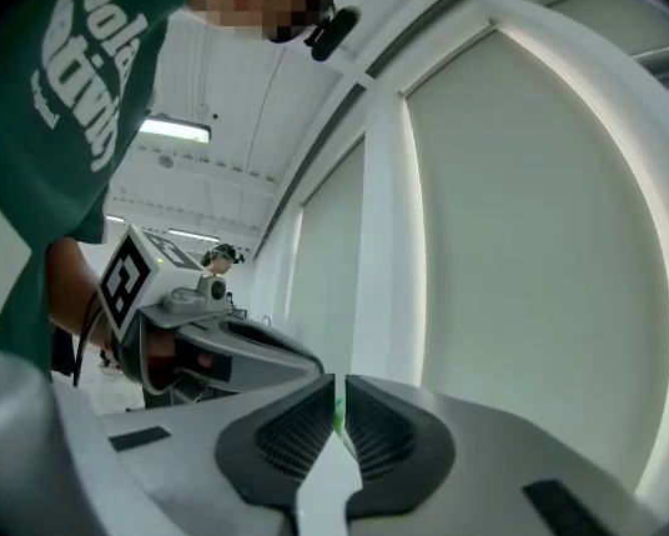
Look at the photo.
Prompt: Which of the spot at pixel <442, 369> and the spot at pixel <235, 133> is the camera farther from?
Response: The spot at pixel <235, 133>

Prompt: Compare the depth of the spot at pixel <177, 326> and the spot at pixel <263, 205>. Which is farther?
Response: The spot at pixel <263, 205>

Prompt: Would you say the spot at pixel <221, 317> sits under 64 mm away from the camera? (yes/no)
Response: No

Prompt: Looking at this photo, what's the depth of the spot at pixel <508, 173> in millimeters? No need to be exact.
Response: About 437 mm

